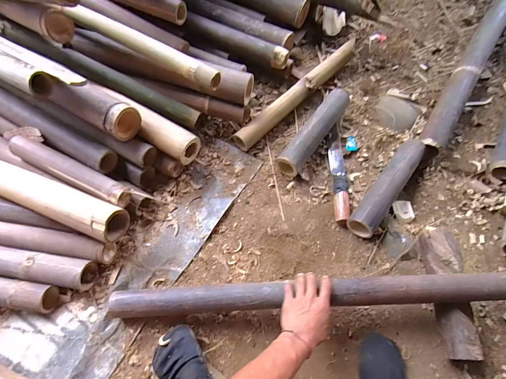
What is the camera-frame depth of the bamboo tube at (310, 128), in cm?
81.4
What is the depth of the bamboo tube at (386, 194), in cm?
73.6
